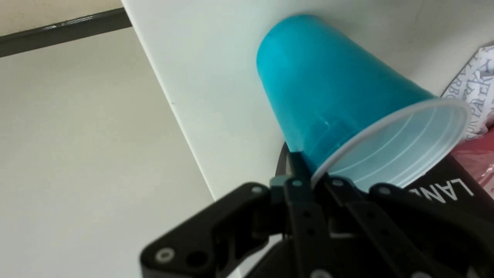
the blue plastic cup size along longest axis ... 13 cm
